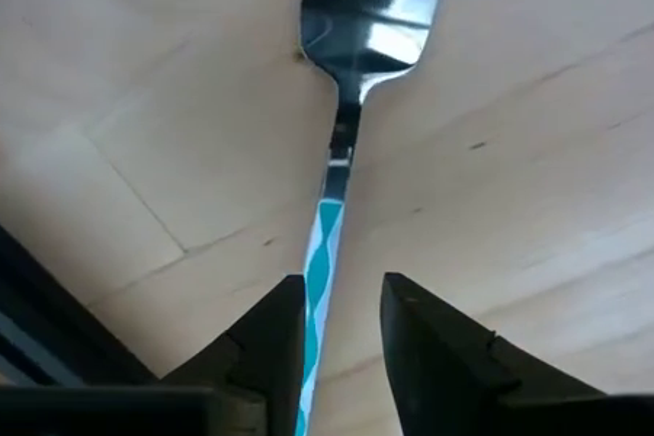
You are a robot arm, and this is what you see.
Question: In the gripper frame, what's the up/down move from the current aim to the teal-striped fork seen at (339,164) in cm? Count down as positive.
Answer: -2.5

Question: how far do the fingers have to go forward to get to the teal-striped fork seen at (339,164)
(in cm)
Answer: 2.2

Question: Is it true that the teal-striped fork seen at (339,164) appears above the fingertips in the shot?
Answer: yes

